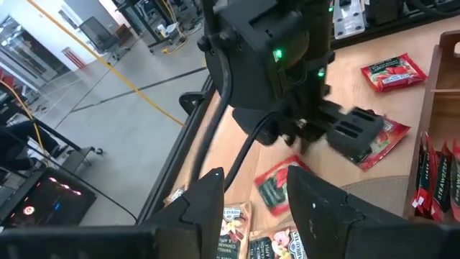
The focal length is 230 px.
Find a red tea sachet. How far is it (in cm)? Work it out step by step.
Location: (395, 130)
Edge pixels: (358, 165), (397, 123)
Apparent size = √((397 - 358)² + (165 - 123)²) = 57 px
Physical size ≈ 7.2 cm
Depth = focal length · physical size / apparent size = 230 · 7.2 / 57 = 29.1 cm
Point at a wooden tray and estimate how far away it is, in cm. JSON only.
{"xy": [440, 119], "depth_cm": 26.3}
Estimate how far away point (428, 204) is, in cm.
16.2
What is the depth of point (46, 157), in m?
2.71
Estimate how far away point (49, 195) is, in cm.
185.4
